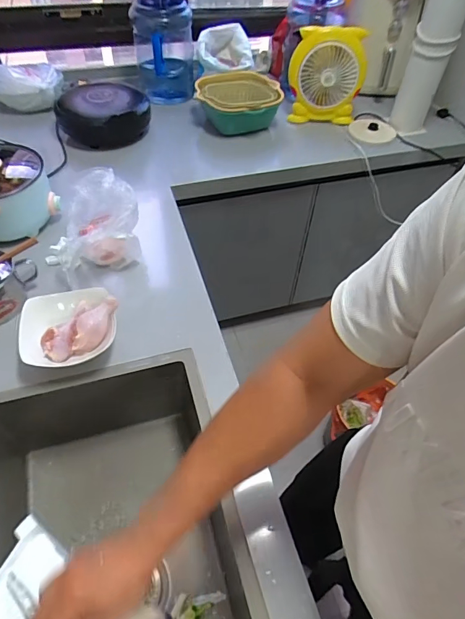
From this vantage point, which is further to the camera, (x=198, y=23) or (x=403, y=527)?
(x=198, y=23)

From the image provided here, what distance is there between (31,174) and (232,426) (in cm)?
88.9

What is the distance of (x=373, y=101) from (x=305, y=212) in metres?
0.662

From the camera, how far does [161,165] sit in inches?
56.89

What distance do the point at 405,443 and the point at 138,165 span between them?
130.0cm

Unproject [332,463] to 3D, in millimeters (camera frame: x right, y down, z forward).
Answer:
(176, 272, 727)

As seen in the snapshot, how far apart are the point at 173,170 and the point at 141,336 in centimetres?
82.3

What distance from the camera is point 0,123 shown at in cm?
144.7

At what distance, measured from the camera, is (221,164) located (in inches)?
61.97

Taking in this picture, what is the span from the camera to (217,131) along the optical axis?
139.1 centimetres

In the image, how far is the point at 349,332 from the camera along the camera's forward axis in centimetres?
37.1

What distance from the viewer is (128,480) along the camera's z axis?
2.786 feet

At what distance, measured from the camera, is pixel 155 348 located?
2.798 feet

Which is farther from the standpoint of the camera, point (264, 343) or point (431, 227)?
point (264, 343)

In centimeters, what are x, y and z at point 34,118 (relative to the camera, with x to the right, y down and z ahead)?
(-69.2, -66.9, 144.0)

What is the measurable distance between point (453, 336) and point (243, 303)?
1506 millimetres

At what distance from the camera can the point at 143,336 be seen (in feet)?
2.889

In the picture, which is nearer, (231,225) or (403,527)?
(403,527)

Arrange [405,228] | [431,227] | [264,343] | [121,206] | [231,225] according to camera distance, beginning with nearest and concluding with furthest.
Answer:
[431,227]
[405,228]
[121,206]
[231,225]
[264,343]

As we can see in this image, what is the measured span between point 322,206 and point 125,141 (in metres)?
0.742

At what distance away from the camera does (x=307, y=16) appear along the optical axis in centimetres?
160.1

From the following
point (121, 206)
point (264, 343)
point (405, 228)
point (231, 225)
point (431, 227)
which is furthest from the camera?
point (264, 343)

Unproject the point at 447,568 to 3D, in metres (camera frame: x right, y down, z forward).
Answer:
(0.178, 0.214, 0.341)
